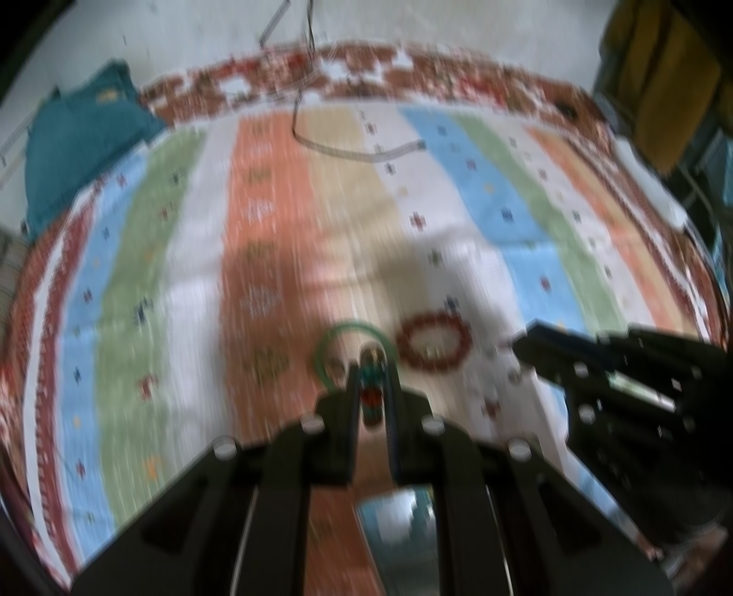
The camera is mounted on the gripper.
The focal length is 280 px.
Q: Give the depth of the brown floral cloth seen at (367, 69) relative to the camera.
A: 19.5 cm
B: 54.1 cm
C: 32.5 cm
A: B
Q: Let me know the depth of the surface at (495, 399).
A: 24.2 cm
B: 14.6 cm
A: A
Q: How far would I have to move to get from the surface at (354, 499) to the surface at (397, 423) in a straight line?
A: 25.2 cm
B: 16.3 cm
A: B
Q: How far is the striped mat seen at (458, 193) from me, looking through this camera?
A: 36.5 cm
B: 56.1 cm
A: A
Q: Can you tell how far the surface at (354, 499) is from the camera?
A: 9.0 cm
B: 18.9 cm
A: B
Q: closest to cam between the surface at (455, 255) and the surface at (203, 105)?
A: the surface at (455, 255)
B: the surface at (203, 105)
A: A
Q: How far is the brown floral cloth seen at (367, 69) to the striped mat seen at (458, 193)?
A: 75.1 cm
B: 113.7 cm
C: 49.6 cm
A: C
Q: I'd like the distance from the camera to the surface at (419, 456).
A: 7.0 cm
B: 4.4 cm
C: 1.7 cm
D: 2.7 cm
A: A
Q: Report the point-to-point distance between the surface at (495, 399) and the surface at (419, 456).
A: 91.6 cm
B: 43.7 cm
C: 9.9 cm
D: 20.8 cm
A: D
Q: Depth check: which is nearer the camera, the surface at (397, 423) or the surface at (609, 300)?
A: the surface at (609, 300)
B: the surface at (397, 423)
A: B
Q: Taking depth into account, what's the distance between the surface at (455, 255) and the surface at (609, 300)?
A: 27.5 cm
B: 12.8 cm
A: A
